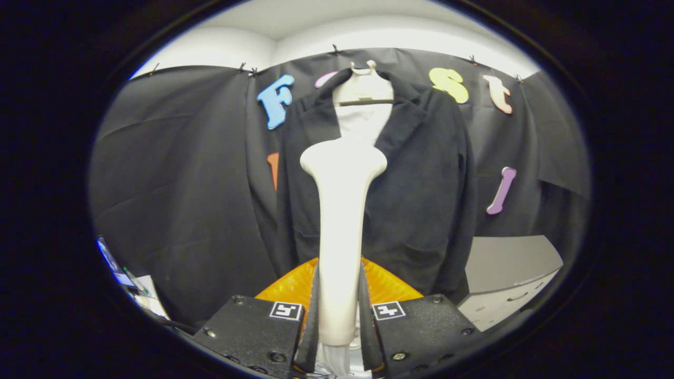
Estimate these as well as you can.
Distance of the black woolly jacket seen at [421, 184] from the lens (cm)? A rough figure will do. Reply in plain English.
29 centimeters, roughly.
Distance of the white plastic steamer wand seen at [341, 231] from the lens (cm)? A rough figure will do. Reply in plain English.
13 centimeters, roughly.
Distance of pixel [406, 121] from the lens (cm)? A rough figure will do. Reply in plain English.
27 centimeters, roughly.
